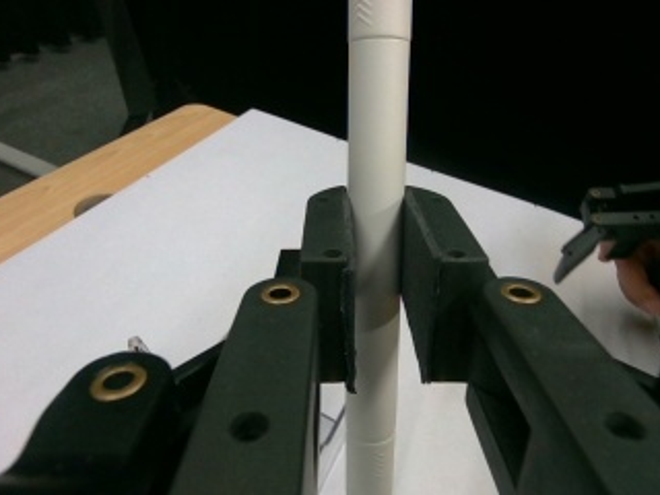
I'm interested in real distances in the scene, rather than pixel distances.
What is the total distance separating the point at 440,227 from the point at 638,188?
0.269 meters

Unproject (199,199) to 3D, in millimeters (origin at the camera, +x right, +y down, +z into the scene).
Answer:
(-127, -47, 441)

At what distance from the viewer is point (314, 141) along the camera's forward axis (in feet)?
1.831

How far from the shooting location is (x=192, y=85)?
3.672 ft

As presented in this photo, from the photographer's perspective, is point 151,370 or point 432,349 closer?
point 151,370

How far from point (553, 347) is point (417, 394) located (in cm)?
26.4

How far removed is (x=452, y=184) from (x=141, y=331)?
0.373 metres

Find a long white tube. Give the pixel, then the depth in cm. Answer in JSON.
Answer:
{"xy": [378, 207], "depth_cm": 10.0}

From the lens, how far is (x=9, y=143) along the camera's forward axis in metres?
1.604

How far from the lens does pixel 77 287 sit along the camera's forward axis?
339 millimetres

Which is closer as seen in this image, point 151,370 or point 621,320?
point 151,370

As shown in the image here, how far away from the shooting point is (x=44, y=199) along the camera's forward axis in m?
0.436

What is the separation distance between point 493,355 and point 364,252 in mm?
40

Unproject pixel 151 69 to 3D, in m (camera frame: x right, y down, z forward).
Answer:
(-0.540, -0.542, 1.370)

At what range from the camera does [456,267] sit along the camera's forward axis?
8.0cm

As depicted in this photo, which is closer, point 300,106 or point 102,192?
point 102,192

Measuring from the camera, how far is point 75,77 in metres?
2.077

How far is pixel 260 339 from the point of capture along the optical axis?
2.59 inches
